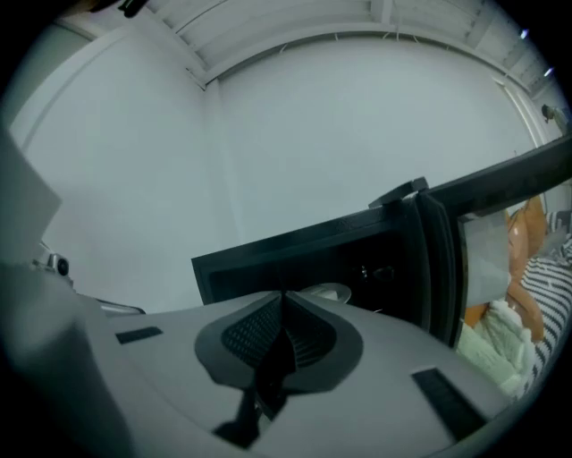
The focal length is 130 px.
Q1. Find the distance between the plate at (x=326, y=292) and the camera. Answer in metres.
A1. 0.274

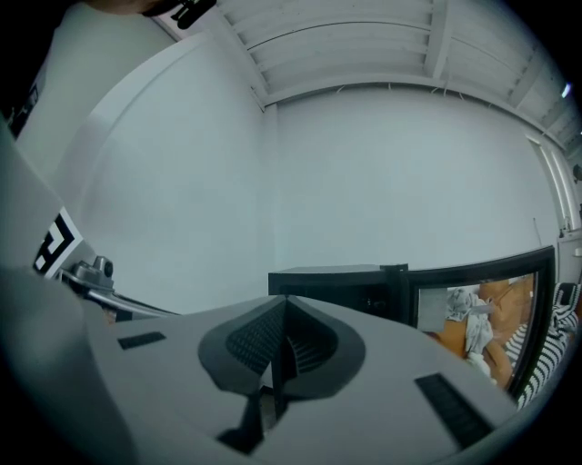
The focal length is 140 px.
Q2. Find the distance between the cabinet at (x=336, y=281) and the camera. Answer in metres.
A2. 0.342

